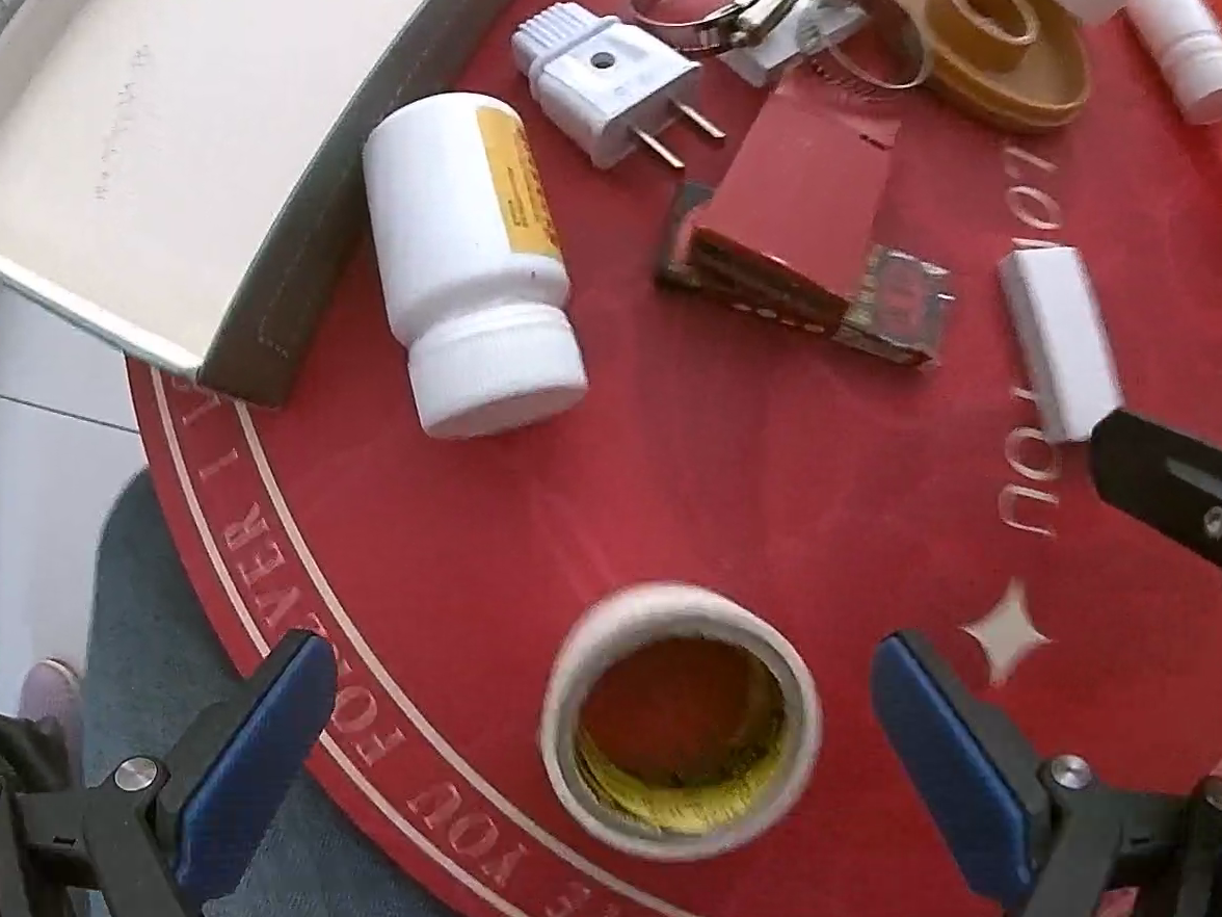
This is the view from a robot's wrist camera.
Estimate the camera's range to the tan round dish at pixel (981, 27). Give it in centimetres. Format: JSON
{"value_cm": 16.4}
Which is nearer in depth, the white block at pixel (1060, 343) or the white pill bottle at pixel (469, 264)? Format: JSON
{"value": "white pill bottle"}
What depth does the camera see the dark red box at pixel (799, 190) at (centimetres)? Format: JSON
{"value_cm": 16.9}
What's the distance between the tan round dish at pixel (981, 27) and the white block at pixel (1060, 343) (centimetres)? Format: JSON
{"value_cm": 12.1}
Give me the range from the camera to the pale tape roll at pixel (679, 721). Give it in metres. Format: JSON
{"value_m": 0.173}
